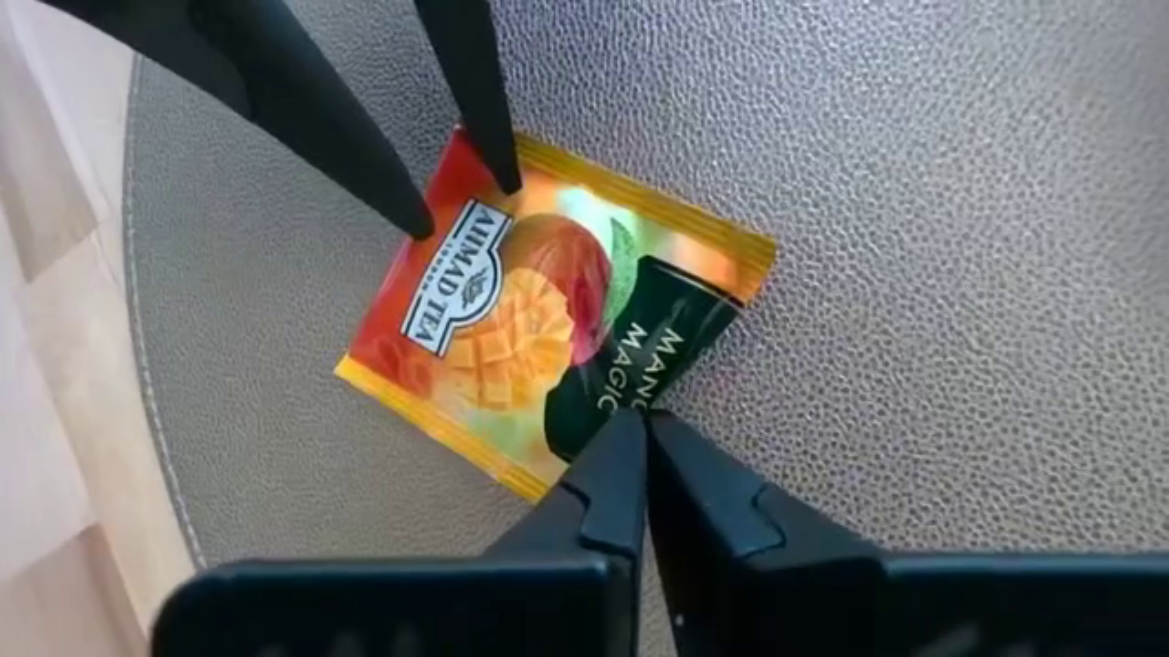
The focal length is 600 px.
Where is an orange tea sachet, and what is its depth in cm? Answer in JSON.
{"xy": [567, 292], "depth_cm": 11.7}
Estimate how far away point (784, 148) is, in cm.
11.1
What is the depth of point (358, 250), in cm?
13.7
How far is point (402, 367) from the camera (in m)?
0.128
